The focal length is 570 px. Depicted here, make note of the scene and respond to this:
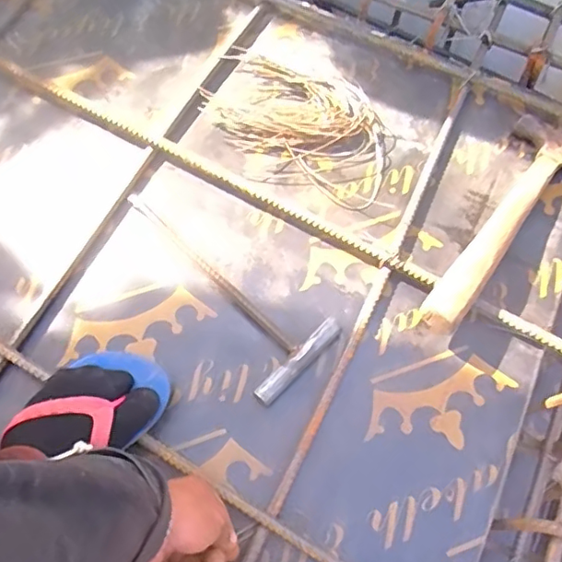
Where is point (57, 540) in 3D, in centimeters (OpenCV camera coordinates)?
(-12.2, 14.2, 31.0)

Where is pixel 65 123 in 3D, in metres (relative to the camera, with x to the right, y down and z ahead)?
(-0.268, -0.196, 0.708)

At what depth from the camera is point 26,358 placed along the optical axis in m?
0.58

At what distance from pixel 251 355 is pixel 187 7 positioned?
50.6 centimetres

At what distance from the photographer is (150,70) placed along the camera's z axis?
0.75 metres

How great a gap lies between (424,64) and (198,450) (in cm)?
56.5

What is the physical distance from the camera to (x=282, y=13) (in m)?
0.79

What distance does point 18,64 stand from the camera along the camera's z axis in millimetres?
741

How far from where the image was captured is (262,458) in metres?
0.58

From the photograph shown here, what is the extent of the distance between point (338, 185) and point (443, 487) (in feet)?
1.18

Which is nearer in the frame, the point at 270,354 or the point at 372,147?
the point at 270,354

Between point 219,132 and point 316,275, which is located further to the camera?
point 219,132

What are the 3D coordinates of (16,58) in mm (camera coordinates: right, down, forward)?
(-353, -297, 757)

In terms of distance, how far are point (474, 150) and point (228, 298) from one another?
365 millimetres

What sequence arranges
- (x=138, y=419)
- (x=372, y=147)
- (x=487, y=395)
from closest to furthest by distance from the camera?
(x=138, y=419) → (x=487, y=395) → (x=372, y=147)

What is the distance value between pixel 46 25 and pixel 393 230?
552 millimetres

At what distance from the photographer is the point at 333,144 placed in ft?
2.30

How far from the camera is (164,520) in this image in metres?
0.41

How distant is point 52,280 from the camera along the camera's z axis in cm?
63.3

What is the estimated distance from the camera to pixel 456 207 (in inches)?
26.99

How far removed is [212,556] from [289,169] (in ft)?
1.43

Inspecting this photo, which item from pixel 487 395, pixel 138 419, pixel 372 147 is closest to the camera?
pixel 138 419

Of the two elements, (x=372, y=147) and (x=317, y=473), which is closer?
(x=317, y=473)
